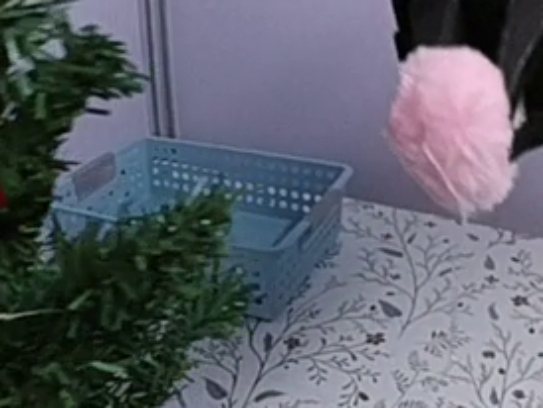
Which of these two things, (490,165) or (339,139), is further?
(339,139)

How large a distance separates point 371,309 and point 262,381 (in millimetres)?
145

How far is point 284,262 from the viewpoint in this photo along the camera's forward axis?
61.9 cm

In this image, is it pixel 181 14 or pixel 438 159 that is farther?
pixel 181 14

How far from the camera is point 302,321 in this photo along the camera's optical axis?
2.073ft

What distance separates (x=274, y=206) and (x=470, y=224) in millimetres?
239

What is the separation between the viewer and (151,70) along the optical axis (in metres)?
0.99

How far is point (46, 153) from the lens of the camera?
0.20 m

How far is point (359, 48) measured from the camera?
848mm

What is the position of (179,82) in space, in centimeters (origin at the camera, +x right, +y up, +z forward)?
(-14.1, 18.5, 101.3)

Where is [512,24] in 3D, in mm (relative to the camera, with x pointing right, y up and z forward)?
(92, 69, 242)

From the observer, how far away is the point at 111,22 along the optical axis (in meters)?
0.91

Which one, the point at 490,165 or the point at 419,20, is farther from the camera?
the point at 419,20

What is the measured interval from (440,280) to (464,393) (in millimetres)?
175

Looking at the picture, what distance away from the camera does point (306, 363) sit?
0.58 m

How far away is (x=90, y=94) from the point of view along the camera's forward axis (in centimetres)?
19.2

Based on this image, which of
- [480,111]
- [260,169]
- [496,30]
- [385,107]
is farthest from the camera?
[385,107]

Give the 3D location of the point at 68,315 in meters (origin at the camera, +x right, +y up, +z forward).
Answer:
(-0.070, -0.038, 0.222)

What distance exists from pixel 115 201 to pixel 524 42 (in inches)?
25.63

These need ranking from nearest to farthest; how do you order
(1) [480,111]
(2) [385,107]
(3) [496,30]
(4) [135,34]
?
1. (1) [480,111]
2. (3) [496,30]
3. (2) [385,107]
4. (4) [135,34]

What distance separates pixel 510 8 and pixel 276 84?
694 mm

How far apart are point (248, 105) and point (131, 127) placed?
0.593 ft

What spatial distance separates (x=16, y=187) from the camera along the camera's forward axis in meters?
0.20
